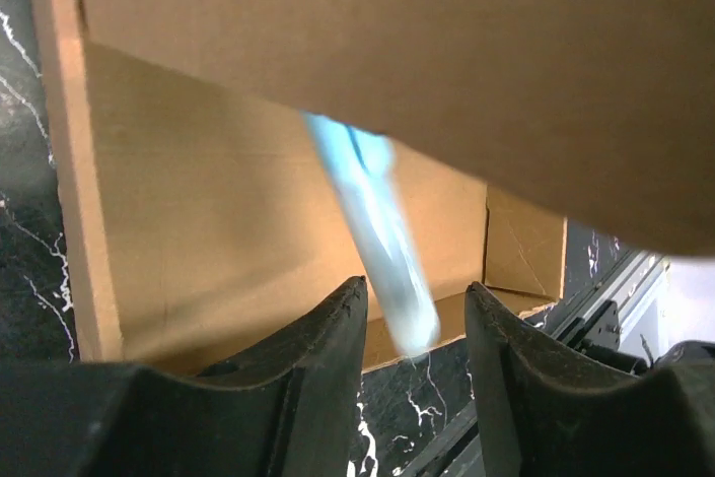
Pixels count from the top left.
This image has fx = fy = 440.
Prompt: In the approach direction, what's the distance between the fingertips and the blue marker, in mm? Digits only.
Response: 23

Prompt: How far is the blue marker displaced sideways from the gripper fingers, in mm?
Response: left 18

